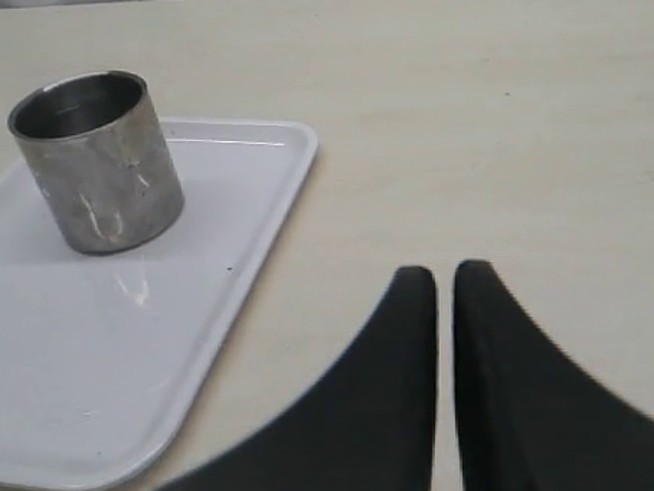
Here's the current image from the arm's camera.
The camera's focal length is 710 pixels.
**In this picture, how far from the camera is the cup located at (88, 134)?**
Approximately 36.4cm.

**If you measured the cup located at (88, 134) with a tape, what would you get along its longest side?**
Approximately 10.4cm.

